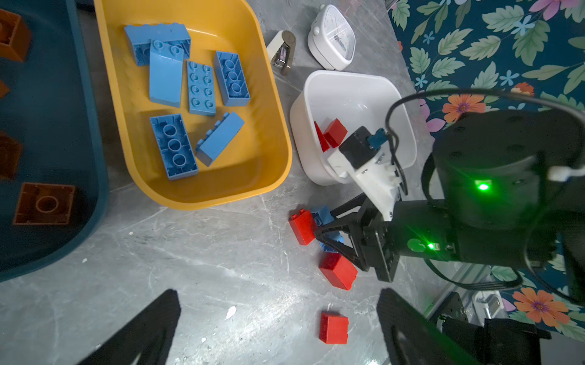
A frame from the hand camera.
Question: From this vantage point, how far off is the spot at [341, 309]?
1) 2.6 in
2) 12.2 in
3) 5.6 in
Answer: 2) 12.2 in

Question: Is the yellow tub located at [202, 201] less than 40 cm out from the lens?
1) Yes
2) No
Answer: 1) Yes

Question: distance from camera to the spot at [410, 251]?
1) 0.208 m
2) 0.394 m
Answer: 1) 0.208 m

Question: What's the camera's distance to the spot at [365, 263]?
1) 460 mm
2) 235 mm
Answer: 2) 235 mm

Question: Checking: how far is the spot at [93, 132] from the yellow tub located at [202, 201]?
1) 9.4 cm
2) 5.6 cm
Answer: 1) 9.4 cm

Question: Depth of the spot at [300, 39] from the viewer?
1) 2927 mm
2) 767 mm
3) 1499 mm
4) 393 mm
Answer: 4) 393 mm

